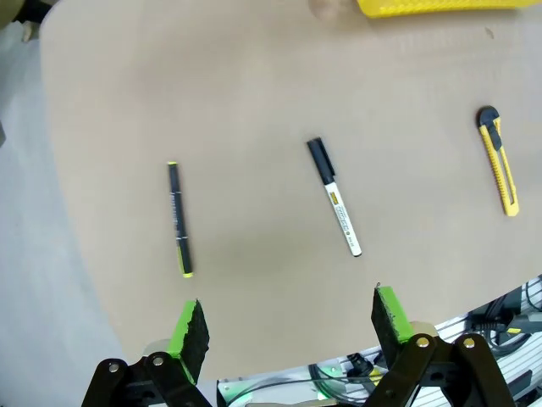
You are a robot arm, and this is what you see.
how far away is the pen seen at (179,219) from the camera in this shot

335 millimetres.

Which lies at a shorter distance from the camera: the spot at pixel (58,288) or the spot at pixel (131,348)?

The spot at pixel (131,348).

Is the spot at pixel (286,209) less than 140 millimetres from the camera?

No.

